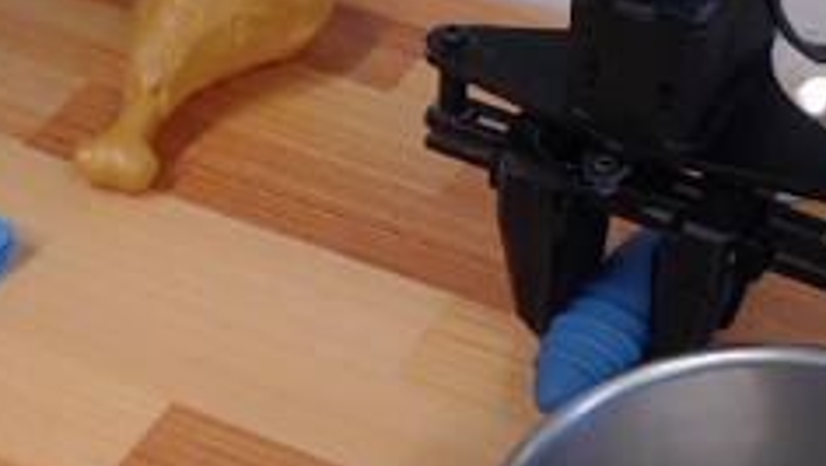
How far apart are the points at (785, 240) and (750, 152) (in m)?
0.02
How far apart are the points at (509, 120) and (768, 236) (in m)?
0.06
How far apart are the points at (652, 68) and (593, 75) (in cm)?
1.4
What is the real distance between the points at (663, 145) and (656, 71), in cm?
1.8
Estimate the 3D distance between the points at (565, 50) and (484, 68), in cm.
1.8
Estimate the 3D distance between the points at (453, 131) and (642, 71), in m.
0.06
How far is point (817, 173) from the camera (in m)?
0.43
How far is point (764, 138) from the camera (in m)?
0.43
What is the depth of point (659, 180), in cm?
45.1
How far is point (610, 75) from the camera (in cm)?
42.4
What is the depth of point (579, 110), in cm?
43.5
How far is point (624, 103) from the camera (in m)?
0.43
